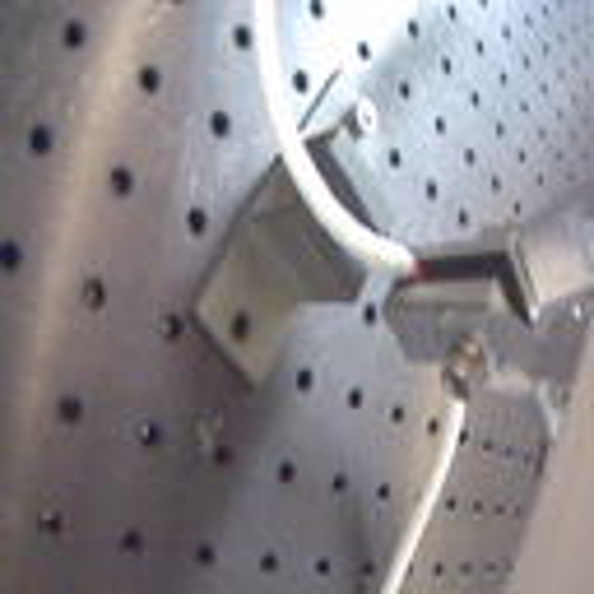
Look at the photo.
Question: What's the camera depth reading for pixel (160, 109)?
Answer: 13.6 cm.

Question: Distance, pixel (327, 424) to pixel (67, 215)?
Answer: 10.3 cm.

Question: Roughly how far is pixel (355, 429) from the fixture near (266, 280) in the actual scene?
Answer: 5.9 cm.

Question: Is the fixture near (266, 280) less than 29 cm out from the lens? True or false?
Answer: True.

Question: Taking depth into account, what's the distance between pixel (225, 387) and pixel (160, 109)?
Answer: 6.7 cm.

